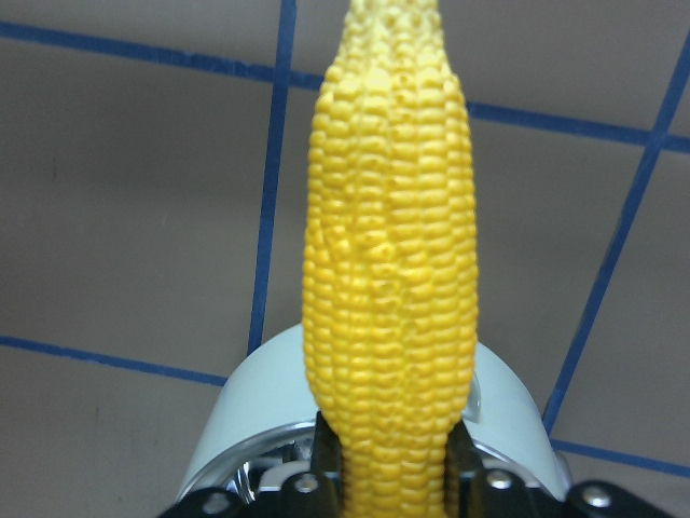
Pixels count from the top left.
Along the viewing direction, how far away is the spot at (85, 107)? From the lens, the spot at (85, 107) is about 33.1 centimeters away.
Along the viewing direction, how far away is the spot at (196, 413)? From the lens, the spot at (196, 413) is about 41.5 centimeters away.
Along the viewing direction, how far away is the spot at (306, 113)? From the lens, the spot at (306, 113) is about 32.1 centimeters away.
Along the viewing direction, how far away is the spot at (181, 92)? From the lens, the spot at (181, 92) is about 32.2 centimeters away.
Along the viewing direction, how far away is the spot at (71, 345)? From the lens, the spot at (71, 345) is about 40.0 centimeters away.
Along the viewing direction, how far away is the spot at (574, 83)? From the lens, the spot at (574, 83) is about 30.2 centimeters away.
